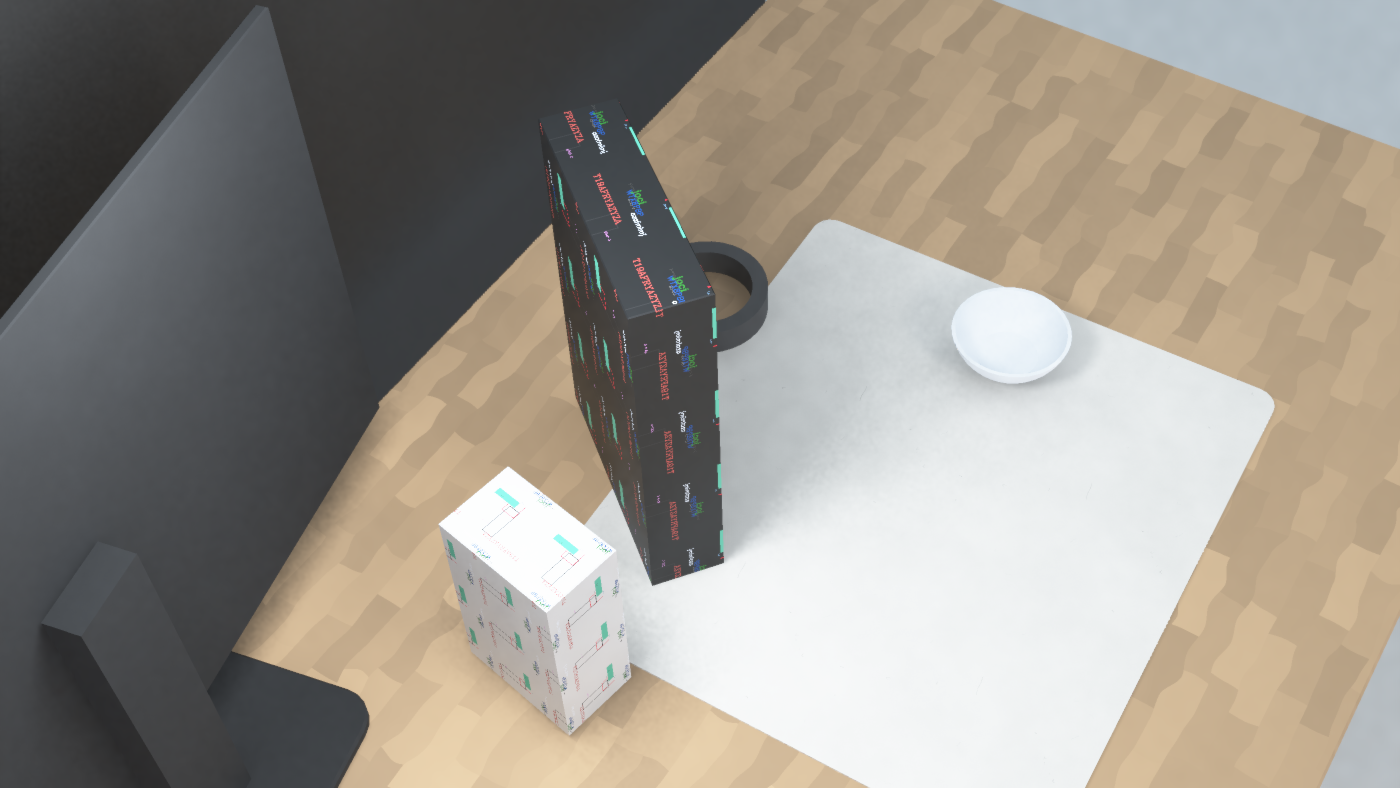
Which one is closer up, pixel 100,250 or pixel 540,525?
Pixel 100,250, by the look of it.

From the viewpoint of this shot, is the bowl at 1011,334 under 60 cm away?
No

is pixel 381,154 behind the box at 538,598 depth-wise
Yes

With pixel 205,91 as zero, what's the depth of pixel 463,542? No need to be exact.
Looks like 14 cm.

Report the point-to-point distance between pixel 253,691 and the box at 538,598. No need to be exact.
26 cm

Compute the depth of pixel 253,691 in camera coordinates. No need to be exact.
Somewhere near 119 cm.

